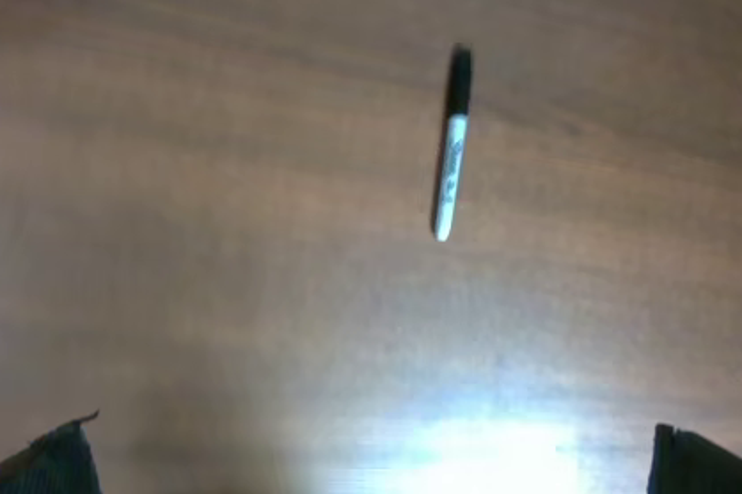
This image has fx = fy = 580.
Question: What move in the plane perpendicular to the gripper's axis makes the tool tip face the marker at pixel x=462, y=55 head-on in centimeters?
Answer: right: 5.7, then up: 2.4

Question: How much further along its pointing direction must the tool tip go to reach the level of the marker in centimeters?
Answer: 36.7

